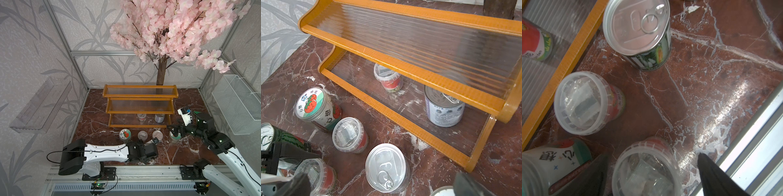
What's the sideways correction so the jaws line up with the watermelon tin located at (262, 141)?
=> 0.247 m to the left.
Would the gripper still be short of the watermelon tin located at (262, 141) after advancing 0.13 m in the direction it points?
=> Yes.
